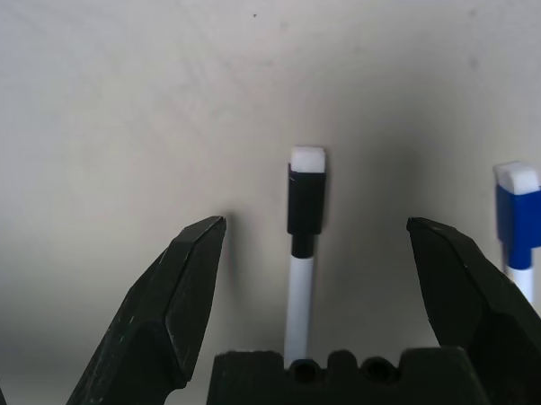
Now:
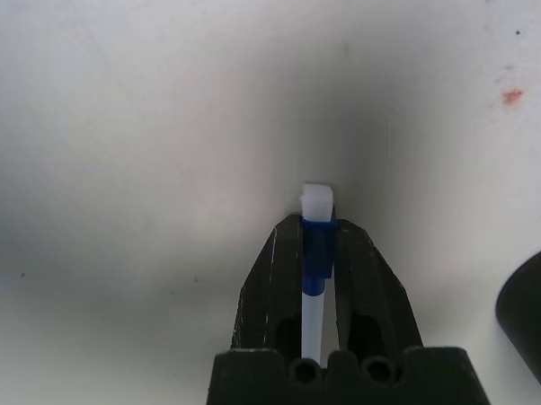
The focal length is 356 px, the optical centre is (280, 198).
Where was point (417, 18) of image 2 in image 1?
[538, 19]
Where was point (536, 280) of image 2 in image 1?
out of view
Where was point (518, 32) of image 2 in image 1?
out of view
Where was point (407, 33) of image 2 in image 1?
[531, 34]
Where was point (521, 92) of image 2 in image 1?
out of view
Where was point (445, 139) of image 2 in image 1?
out of view
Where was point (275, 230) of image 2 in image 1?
on the gripper
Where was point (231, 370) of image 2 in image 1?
on the gripper
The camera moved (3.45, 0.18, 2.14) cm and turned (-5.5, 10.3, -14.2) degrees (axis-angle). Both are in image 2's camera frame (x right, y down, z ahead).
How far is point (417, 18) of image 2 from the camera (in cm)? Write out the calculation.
In image 1: (538, 19)
Lens distortion: small
With the camera's turn undone = (538, 19) rotated by (5.5, -10.3, 14.2) degrees = (495, 56)
Disparity in x = 495 - 417 = 78 px
Pixels from centre = 495 - 280 = 215 px
Depth = (focal length * move right - pixels from centre * move ahead) / disparity = (356 * 3.45 - 215 * 2.14) / 78 = (1228.2 - 460.1) / 78 = 768.1 / 78 = 9.8 cm
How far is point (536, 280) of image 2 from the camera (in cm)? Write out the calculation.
In image 1: out of view, so can't triangulate
Depth by eye ~ 13.9 cm
